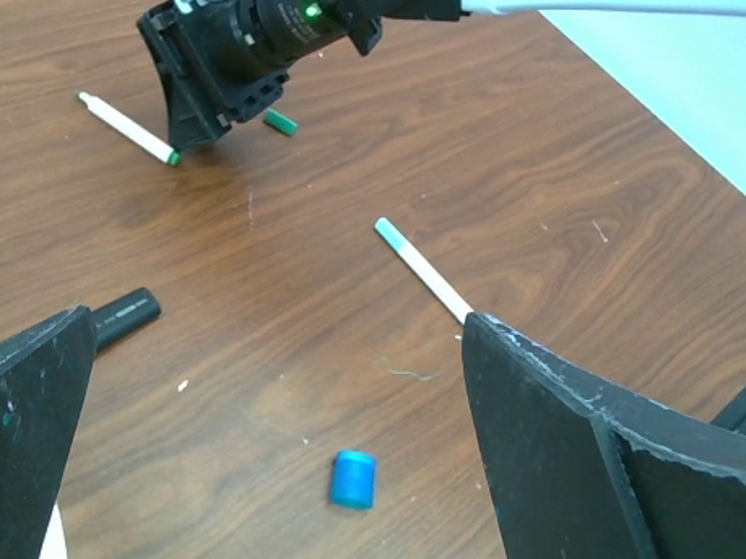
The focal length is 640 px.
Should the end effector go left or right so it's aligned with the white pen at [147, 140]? left
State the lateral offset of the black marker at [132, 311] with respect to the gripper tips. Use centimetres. left 11.0 cm
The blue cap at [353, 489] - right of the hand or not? yes
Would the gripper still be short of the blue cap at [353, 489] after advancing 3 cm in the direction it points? yes
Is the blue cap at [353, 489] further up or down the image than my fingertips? down
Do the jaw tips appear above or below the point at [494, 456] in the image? above
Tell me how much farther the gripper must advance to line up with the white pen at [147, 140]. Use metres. 0.322 m
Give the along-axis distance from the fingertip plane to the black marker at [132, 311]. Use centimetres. 15.8 cm
